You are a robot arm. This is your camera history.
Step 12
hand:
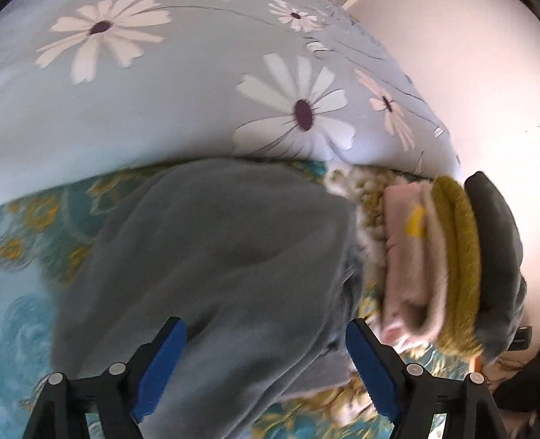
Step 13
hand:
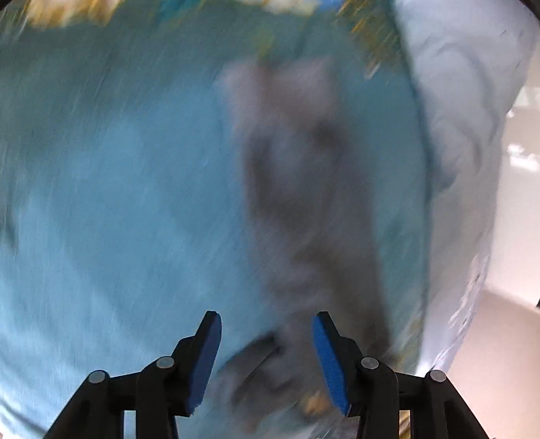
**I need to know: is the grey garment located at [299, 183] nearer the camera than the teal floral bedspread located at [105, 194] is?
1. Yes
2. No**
2. No

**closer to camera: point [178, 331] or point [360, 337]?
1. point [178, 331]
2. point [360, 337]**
1. point [178, 331]

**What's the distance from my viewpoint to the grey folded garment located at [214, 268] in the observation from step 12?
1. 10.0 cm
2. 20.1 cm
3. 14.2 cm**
3. 14.2 cm

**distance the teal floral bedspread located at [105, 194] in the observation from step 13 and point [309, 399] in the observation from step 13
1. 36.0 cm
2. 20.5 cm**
1. 36.0 cm

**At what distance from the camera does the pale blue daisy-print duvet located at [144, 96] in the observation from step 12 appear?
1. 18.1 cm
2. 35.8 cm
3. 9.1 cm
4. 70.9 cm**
1. 18.1 cm

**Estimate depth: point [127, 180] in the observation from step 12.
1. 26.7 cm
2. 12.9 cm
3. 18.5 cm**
3. 18.5 cm

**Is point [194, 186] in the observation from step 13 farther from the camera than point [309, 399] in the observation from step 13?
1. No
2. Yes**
1. No

